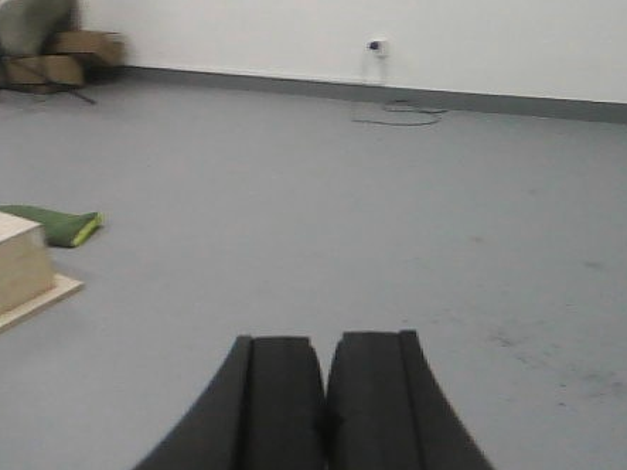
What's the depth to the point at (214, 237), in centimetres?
229.6 cm
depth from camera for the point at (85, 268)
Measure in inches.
85.2 in
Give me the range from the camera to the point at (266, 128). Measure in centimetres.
337.1 cm
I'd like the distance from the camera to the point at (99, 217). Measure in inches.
95.3 in
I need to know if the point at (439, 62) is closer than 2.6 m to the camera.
No
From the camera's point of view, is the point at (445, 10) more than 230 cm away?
Yes
